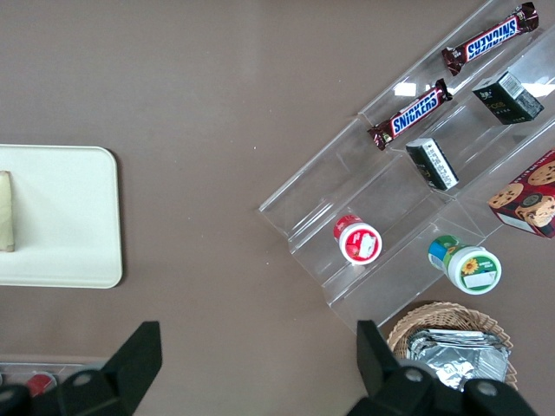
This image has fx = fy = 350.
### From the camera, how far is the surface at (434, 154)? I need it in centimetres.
42.9 cm

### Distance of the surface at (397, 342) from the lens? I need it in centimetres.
62.4 cm

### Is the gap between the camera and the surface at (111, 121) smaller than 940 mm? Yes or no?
yes

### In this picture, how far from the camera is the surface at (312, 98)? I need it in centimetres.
57.8 cm

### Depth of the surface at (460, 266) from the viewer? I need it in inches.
14.7 in

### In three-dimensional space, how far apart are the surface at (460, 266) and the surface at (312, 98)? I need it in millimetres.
350 mm

